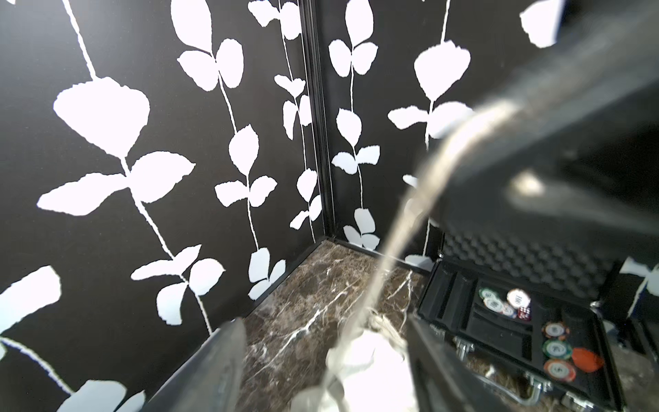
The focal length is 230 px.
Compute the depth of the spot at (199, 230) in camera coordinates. around 48.3 centimeters
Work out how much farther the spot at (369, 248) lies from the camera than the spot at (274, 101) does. around 23.5 centimeters
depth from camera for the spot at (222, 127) around 48.3 centimeters
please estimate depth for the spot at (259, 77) around 53.5 centimeters
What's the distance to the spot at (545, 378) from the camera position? around 36.7 centimeters
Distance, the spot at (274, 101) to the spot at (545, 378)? around 72.3 centimeters
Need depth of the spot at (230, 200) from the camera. around 53.0 centimeters
